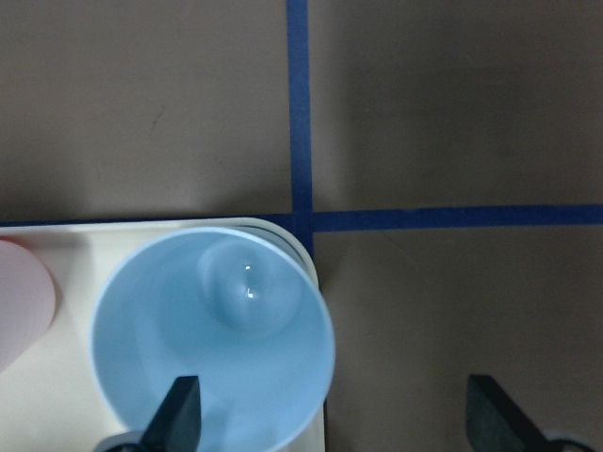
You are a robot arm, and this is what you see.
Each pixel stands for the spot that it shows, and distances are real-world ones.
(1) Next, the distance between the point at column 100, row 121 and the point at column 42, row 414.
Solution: 0.16 metres
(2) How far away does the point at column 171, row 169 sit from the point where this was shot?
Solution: 0.21 metres
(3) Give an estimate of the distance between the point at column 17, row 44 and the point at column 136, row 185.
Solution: 0.09 metres
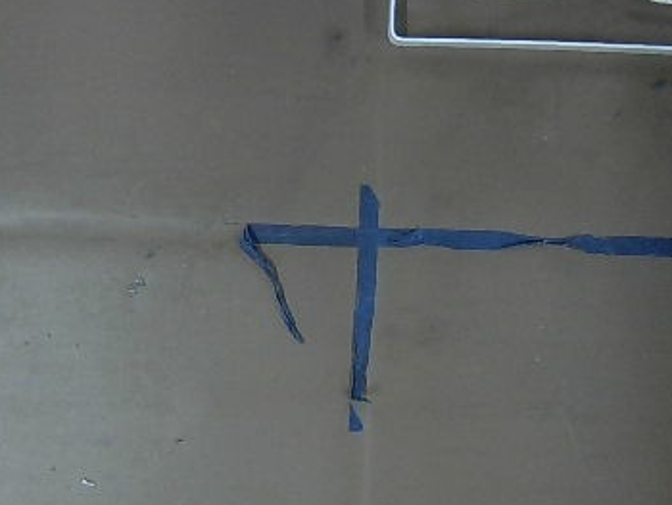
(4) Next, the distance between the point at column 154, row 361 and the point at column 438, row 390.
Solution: 0.15 metres
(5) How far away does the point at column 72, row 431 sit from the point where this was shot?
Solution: 0.46 metres
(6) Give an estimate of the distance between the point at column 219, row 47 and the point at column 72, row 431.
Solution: 0.21 metres
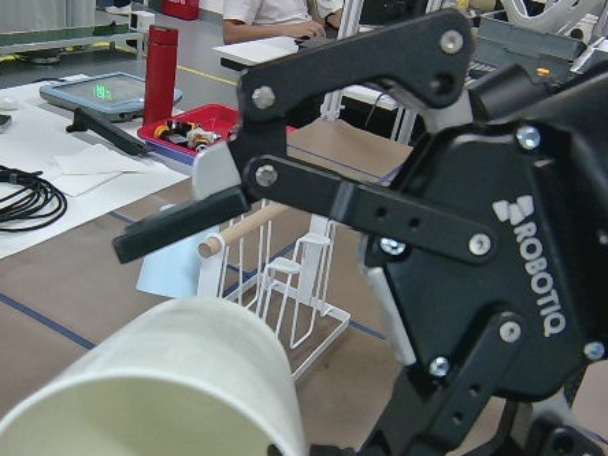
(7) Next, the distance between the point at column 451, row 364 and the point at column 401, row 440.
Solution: 0.03 metres
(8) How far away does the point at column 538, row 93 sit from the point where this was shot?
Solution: 0.22 metres
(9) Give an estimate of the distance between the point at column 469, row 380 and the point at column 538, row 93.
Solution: 0.10 metres
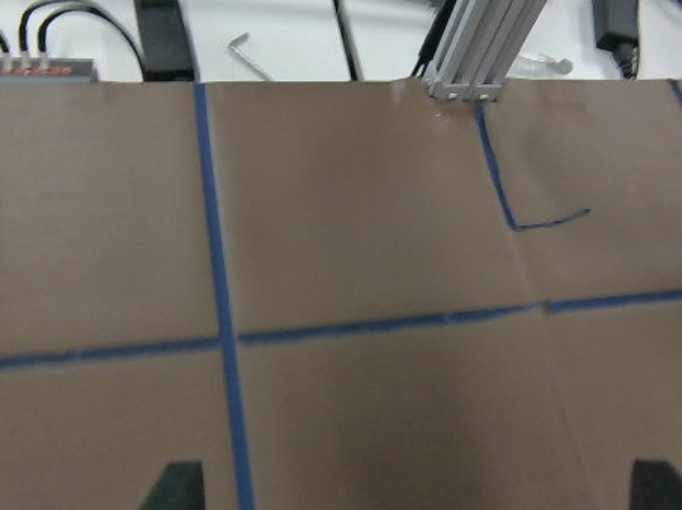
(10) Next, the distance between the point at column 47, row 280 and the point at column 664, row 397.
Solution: 0.46 metres
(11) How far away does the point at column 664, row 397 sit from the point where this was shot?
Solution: 0.53 metres
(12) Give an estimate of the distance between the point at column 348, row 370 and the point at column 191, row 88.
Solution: 0.27 metres
